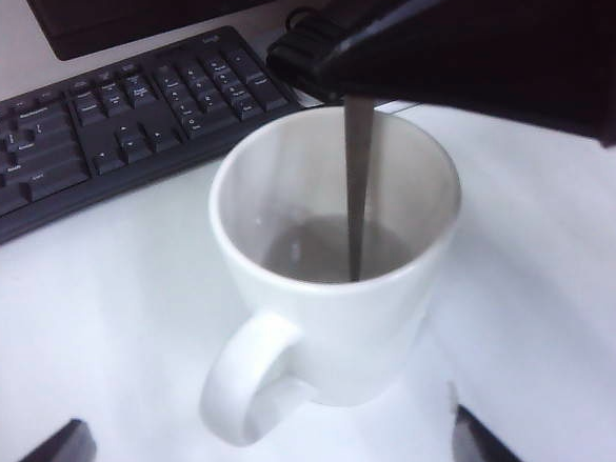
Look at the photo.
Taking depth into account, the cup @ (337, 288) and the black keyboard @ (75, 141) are 27.5 centimeters apart.
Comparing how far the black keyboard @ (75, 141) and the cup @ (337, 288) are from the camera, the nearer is the cup.
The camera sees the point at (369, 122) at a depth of 15.2 centimeters.
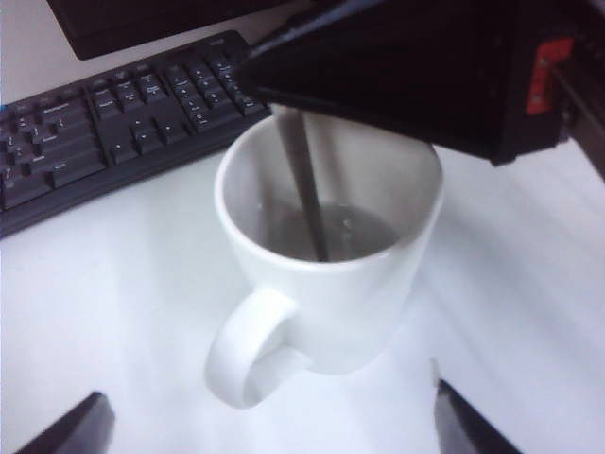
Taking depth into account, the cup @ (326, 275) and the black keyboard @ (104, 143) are 26.0 centimeters apart.
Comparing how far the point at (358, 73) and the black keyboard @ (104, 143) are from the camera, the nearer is the point at (358, 73).
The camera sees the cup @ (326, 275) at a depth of 13.7 centimeters.
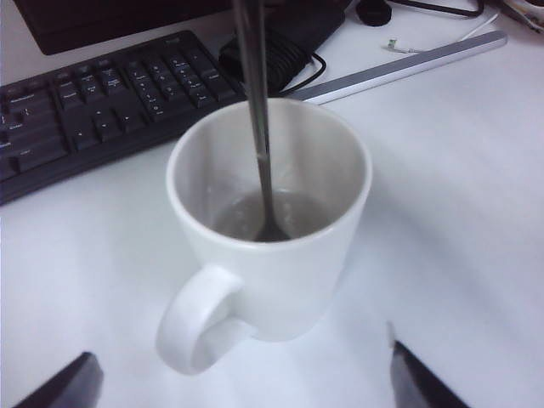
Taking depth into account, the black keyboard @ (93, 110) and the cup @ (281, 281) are 26.3 centimeters apart.
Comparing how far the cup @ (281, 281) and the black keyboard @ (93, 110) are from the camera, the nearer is the cup.
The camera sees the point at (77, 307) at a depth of 25.2 centimeters.
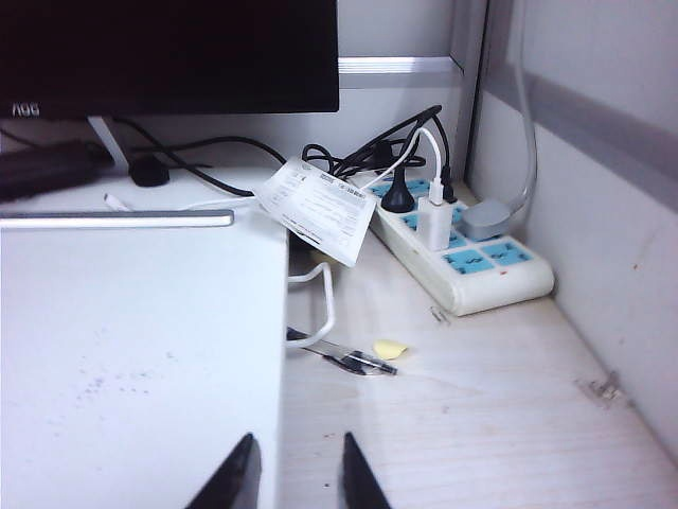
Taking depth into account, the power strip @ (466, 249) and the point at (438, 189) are 6.3 centimeters apart.
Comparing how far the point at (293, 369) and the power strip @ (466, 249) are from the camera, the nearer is the point at (293, 369).
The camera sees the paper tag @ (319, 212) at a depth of 44.8 centimeters.
